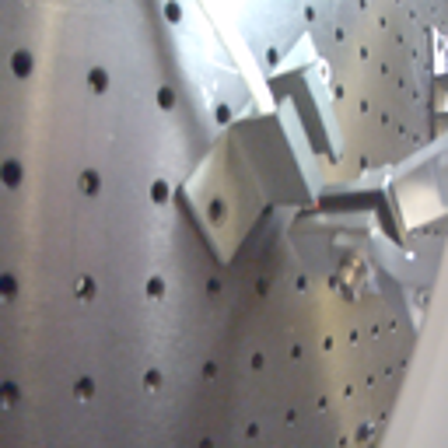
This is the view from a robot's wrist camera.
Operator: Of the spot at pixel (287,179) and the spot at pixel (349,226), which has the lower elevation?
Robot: spot at pixel (287,179)
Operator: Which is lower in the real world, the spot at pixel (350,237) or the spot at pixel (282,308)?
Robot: spot at pixel (282,308)
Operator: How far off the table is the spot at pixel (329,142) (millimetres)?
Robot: 28
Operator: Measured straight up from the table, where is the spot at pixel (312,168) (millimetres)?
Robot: 28
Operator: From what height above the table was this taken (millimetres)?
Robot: 112
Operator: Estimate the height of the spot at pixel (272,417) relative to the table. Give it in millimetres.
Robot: 0
